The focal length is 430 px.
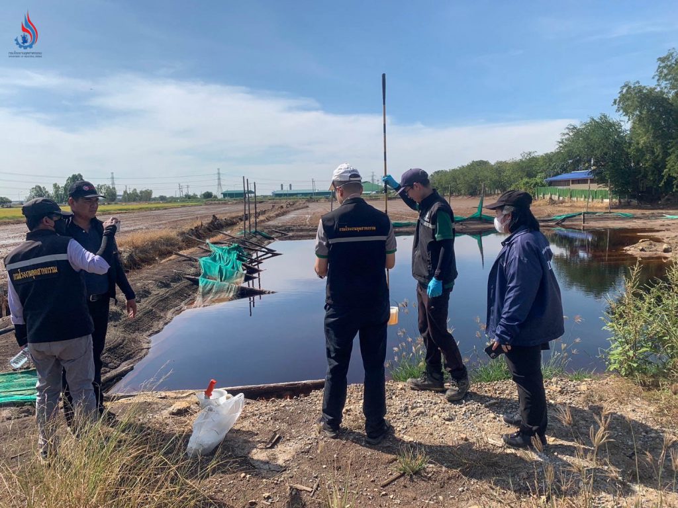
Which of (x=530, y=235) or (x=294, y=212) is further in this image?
(x=294, y=212)

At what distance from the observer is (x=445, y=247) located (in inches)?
142

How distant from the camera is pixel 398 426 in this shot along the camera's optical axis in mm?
3404

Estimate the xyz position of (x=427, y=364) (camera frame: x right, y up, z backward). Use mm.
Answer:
(822, -1025, -4008)

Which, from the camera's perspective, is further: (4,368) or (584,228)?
(584,228)

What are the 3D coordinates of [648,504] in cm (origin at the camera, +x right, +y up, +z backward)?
(169, -137, -235)

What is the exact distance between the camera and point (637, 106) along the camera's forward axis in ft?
104

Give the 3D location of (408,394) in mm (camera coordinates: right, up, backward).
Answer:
(636, -1293, -3961)

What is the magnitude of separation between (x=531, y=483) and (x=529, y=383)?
0.60 metres

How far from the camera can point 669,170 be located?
29750 mm

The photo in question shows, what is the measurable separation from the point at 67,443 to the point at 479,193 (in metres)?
70.6

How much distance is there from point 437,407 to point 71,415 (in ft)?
9.44

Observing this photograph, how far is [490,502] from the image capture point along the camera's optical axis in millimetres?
2449

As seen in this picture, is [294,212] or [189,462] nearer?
[189,462]

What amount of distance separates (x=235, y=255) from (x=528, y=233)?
1103cm

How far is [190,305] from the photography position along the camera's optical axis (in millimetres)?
10000

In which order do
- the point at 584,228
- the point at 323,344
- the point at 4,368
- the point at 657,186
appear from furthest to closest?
the point at 657,186, the point at 584,228, the point at 323,344, the point at 4,368

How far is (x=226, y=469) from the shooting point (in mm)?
2863

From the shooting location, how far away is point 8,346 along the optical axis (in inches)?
236

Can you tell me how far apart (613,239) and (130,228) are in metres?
25.2

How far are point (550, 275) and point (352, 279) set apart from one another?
132cm

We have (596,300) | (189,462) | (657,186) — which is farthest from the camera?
(657,186)

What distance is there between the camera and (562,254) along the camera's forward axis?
15875 mm
